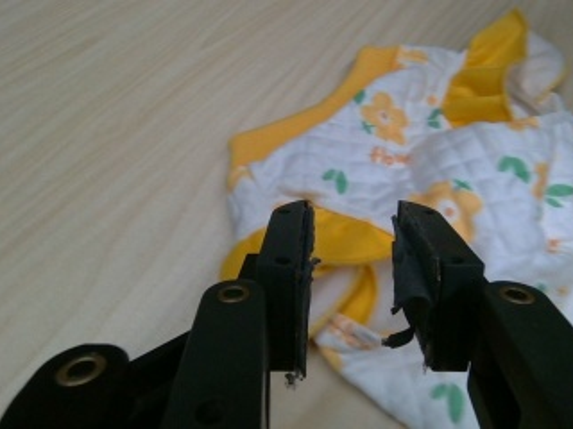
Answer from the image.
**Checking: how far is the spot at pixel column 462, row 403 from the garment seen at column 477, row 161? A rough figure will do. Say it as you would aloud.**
Ten centimetres.

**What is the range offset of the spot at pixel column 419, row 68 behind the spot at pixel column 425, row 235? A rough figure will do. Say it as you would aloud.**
Thirteen centimetres.

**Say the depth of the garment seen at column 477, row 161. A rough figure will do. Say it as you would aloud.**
Seventeen centimetres.

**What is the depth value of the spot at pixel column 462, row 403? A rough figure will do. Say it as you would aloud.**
Fifteen centimetres.

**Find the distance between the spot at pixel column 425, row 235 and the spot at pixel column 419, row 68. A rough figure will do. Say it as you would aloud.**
Sixteen centimetres.

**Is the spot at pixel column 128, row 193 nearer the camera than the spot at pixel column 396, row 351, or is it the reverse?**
The spot at pixel column 396, row 351.

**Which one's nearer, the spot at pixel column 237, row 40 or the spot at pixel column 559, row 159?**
The spot at pixel column 559, row 159.

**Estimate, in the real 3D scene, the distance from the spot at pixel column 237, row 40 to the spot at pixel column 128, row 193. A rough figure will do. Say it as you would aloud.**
Twelve centimetres.

